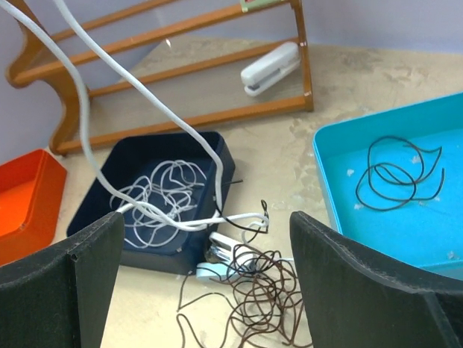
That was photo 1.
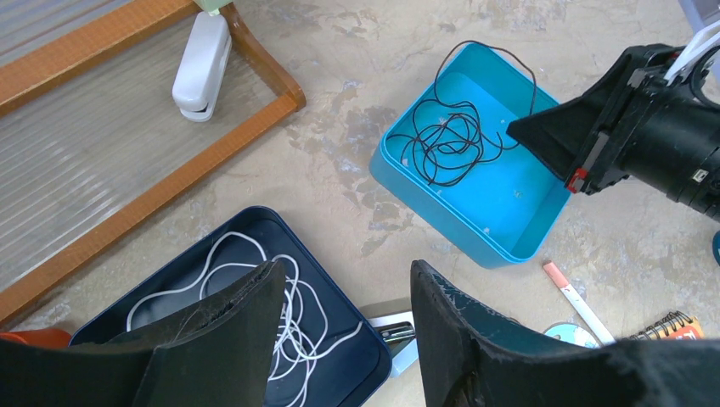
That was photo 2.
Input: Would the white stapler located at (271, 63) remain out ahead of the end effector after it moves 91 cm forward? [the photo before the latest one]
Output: no
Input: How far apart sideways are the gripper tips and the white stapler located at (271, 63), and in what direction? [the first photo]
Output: right: 9.7 cm
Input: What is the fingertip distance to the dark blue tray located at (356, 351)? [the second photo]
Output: approximately 22.2 cm
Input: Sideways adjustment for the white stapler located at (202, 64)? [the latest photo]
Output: left: 14.3 cm
